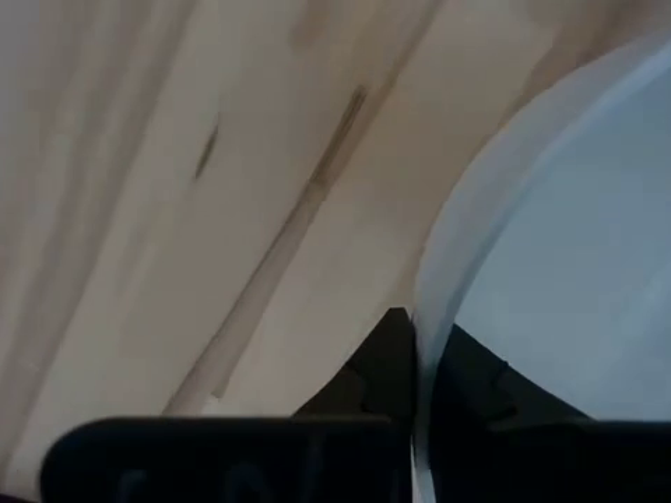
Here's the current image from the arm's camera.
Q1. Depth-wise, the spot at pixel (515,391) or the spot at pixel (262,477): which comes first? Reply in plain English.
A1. The spot at pixel (262,477) is the nearer one.

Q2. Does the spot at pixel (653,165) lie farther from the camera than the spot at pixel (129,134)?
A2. No

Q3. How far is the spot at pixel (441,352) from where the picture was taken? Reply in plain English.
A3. Around 7.9 cm.

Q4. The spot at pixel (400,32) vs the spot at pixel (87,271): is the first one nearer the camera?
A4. Yes

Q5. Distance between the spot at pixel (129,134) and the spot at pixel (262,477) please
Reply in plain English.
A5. It's about 16.2 cm.

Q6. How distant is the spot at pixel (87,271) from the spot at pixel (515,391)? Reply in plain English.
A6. Somewhere around 18.0 cm.

